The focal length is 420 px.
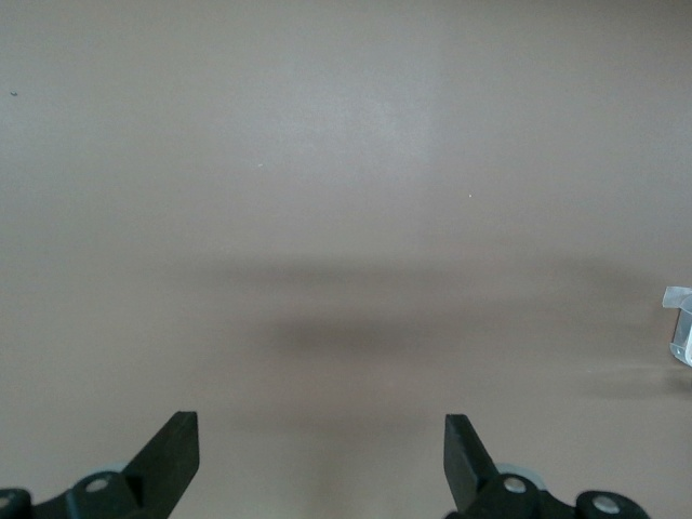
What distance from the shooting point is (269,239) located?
1.805 feet

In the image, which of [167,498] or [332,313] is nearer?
[167,498]

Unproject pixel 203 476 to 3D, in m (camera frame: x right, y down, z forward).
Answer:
(-0.216, 0.315, 0.617)

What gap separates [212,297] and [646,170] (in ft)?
1.951

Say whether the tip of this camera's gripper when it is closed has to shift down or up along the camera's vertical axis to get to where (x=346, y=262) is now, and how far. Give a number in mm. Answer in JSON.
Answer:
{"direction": "up", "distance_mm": 65}

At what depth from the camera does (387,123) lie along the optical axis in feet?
1.719

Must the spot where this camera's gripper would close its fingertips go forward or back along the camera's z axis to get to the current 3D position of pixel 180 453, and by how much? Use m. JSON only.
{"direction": "back", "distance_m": 0.028}

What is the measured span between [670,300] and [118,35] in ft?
2.612

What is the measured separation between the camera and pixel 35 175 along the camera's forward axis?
1.736ft

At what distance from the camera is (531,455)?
0.619 metres

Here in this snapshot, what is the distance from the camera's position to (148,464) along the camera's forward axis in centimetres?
11.7

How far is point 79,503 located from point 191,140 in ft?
1.622

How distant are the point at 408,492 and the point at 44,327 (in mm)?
570

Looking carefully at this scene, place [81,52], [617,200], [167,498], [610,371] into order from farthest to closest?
1. [610,371]
2. [617,200]
3. [81,52]
4. [167,498]

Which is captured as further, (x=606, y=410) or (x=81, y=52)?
(x=606, y=410)

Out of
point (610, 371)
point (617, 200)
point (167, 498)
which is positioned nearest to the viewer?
point (167, 498)

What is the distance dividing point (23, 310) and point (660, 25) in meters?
0.893

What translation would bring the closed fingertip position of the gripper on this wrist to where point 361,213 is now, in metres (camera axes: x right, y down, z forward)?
(0.026, -0.128, 0.381)

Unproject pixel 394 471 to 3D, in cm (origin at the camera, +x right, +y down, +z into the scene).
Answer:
(6.7, 30.9, 62.0)

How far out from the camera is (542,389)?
598 millimetres

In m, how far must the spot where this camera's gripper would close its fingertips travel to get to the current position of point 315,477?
0.524

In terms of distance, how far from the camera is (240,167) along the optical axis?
532mm

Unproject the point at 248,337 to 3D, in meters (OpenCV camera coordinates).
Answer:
(-0.139, 0.101, 0.576)

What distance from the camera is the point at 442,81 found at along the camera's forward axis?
1.690 feet

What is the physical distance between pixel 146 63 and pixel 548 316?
24.22 inches

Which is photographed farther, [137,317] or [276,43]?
[137,317]

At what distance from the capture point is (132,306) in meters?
0.565
